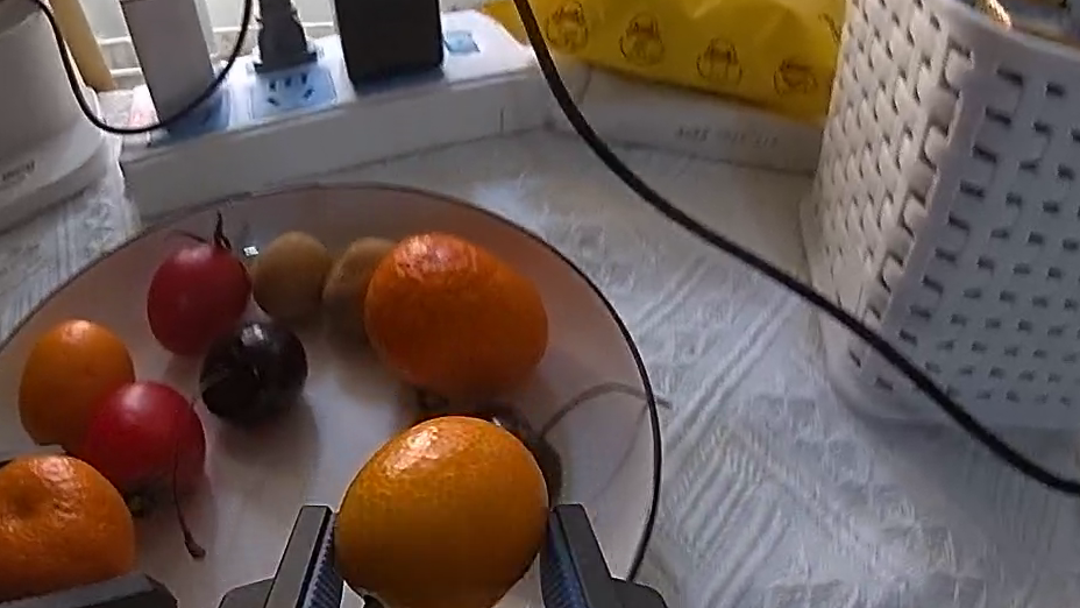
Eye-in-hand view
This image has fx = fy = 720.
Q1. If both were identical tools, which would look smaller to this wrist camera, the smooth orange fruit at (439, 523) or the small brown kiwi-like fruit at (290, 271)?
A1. the small brown kiwi-like fruit

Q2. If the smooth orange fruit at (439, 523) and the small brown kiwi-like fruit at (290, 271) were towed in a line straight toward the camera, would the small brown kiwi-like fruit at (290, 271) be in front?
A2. no

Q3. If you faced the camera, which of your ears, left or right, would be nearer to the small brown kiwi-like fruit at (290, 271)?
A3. right

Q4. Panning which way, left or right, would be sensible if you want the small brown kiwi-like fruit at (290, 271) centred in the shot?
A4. left

